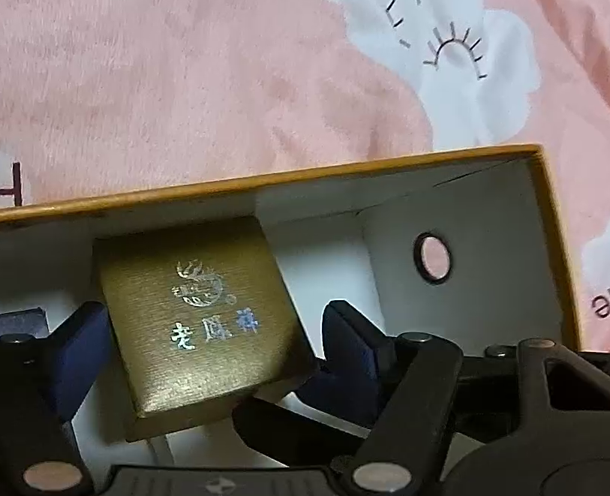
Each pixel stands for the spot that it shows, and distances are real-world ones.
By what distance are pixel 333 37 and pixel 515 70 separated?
14.5 cm

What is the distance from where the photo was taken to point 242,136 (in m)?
0.221

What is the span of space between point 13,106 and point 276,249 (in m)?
0.117

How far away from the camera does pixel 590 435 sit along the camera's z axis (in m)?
0.069

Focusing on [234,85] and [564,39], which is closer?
[234,85]

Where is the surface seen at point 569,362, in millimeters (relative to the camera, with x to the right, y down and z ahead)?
(47, 21, 91)

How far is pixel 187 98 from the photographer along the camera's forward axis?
206mm

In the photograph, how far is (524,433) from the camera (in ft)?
0.235

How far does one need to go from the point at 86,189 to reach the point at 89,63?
0.045 m

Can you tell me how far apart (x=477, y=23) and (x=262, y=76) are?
17.3 centimetres

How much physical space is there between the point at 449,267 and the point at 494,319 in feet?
0.091

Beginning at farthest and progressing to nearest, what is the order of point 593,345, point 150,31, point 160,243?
point 593,345 > point 150,31 > point 160,243

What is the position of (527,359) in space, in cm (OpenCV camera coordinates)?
(4.0, 2.1, 9.4)

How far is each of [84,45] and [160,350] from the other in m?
0.113

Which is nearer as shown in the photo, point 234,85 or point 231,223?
point 231,223

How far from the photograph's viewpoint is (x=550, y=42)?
0.379 m

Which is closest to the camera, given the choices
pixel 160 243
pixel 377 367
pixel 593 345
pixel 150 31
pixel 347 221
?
pixel 377 367

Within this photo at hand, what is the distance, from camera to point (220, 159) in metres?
0.215

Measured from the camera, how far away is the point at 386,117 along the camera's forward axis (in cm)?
26.7

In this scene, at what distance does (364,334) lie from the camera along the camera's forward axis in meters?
0.123

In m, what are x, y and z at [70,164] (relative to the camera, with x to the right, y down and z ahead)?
(-0.080, -0.028, 0.179)

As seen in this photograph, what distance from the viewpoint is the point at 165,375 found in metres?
0.135

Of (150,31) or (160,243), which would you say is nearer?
(160,243)
